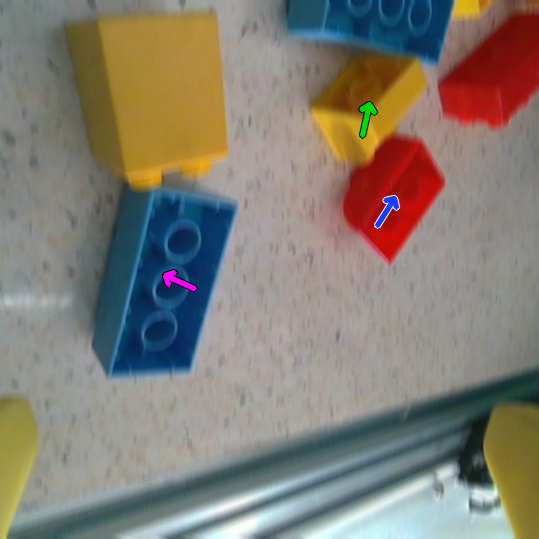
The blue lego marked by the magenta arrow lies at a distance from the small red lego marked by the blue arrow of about 4 in.
